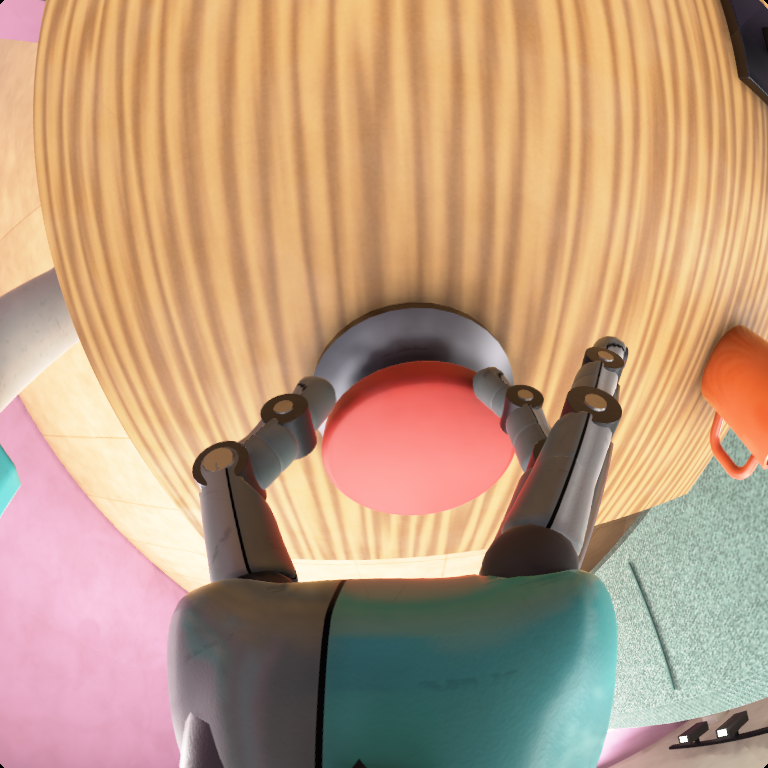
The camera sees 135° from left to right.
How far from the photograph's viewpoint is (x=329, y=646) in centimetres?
2.6

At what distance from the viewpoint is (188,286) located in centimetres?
14.0

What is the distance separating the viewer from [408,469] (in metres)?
0.143

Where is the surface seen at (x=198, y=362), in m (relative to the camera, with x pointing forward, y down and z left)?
(0.165, -0.012, 0.106)

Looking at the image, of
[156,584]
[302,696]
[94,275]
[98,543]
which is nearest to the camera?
[302,696]

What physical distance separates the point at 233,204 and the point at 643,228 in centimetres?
20.9

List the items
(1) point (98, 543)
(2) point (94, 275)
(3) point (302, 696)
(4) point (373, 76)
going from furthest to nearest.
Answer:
(1) point (98, 543), (2) point (94, 275), (4) point (373, 76), (3) point (302, 696)

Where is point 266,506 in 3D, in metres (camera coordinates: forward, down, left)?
(0.075, 0.031, 0.030)

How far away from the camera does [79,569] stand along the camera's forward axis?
1.354m

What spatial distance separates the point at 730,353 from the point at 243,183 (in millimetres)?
331

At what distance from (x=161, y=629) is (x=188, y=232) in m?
3.718

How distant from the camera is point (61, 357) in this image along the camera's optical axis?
101.4 centimetres

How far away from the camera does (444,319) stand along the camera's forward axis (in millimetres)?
145

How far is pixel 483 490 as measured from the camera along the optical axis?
0.505ft

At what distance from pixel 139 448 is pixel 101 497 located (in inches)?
97.64

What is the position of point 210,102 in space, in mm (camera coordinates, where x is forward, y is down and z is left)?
(91, -124, 77)

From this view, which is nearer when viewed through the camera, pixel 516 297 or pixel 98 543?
pixel 516 297

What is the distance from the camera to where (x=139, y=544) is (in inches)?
79.17

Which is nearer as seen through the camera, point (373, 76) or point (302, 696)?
point (302, 696)

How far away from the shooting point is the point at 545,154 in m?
0.108

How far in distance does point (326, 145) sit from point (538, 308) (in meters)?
0.127

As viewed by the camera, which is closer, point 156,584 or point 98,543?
point 98,543

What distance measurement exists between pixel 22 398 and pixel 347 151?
2.520 m
